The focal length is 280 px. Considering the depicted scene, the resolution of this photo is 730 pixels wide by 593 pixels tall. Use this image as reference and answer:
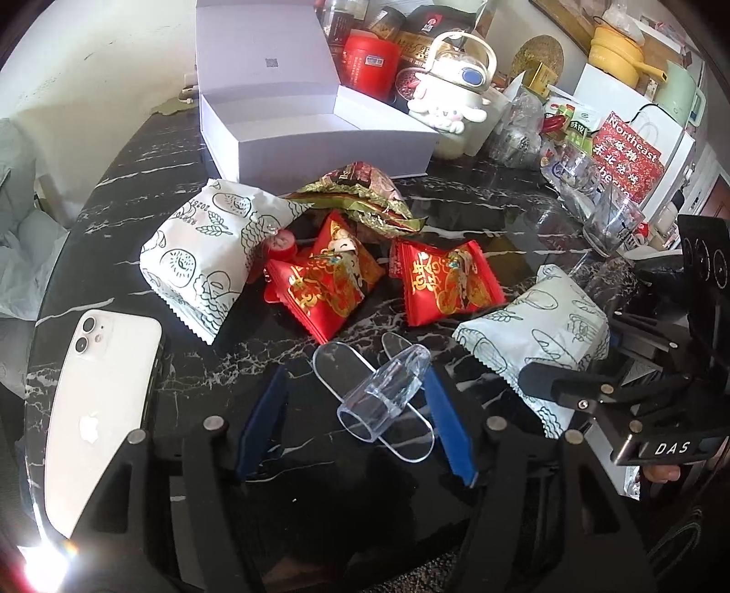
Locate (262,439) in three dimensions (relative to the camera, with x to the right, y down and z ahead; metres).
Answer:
(-0.031, 0.049, 0.080)

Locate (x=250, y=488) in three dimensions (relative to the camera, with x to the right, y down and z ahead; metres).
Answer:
(-0.048, 0.089, 0.098)

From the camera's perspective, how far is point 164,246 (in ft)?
0.40

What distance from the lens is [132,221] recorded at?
180 millimetres

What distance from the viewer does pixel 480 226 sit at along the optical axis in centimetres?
26.8

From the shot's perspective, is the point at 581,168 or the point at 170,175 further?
the point at 581,168

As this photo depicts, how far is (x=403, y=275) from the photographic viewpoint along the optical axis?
176mm

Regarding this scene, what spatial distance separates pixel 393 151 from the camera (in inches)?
10.14

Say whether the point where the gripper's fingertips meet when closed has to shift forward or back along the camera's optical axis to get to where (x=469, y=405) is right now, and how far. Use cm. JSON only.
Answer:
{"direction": "back", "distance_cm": 4.7}

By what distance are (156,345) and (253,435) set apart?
0.09 metres

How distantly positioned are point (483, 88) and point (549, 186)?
1.005 ft

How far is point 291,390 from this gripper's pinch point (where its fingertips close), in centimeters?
3.6

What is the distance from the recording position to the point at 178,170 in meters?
0.24

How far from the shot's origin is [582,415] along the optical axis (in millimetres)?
95

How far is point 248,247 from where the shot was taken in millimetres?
134

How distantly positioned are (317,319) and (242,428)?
80 mm

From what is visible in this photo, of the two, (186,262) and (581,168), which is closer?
(186,262)

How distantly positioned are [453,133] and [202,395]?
15.21 inches

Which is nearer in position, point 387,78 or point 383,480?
point 383,480

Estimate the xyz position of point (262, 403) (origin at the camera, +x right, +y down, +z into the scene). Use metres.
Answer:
(-0.031, 0.037, 0.085)

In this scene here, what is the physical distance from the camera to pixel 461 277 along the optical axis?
177 mm

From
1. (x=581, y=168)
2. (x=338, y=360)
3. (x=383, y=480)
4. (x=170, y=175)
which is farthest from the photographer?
(x=581, y=168)

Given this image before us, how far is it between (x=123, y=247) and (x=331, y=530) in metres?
0.23

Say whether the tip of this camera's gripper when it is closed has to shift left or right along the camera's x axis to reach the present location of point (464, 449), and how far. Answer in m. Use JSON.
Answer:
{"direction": "right", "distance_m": 0.032}

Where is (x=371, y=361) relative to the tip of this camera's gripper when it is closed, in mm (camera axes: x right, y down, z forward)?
(8, 4, 22)

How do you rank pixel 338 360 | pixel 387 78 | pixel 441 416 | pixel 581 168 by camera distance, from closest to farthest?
pixel 441 416
pixel 338 360
pixel 387 78
pixel 581 168

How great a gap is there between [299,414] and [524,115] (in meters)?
0.53
